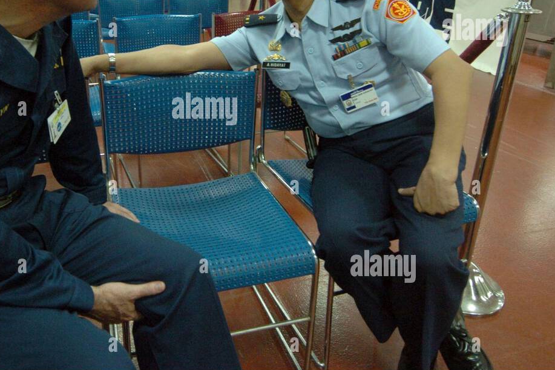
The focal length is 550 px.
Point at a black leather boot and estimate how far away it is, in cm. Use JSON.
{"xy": [463, 349], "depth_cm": 123.2}
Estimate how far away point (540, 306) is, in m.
1.465
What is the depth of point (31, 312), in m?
0.859
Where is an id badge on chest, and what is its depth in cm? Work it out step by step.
Pixel: (58, 118)
Opposite edges: (54, 143), (59, 92)
Size in the image = sqrt((59 - 54)**2 + (143 - 92)**2) = 51 px
True size ~ 9.5 cm
Depth = focal length * true size / size in the image = 550 * 9.5 / 51 = 102.5 cm
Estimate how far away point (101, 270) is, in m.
1.007
